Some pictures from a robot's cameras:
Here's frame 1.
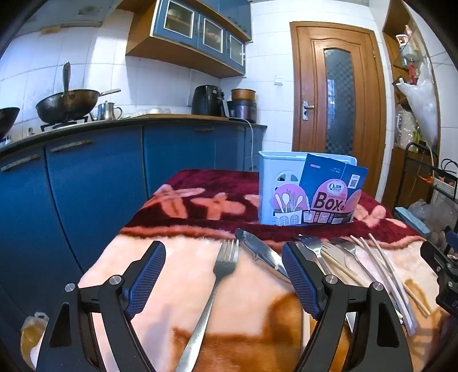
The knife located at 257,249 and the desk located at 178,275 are 9.0 cm apart.
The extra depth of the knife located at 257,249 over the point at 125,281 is 11.9 cm.
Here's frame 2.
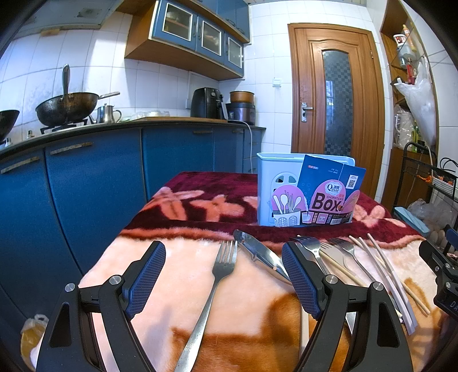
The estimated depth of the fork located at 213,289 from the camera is 15.2 cm.
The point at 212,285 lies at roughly 15.7 cm from the camera.
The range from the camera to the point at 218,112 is 120.0 cm.
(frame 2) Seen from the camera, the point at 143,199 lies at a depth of 66.7 cm.
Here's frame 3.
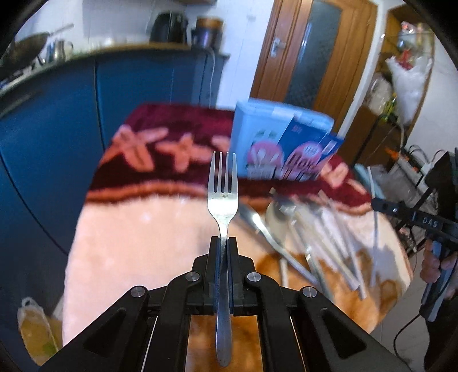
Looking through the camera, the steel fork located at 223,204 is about 13.4 cm away.
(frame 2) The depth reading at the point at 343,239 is 20.9 cm.
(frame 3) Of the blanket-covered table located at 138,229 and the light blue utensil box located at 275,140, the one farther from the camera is the light blue utensil box.
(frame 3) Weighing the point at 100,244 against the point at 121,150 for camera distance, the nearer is the point at 100,244.
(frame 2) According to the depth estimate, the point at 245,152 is 134.5 cm from the camera.
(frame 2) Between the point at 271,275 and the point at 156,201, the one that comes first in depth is the point at 271,275.
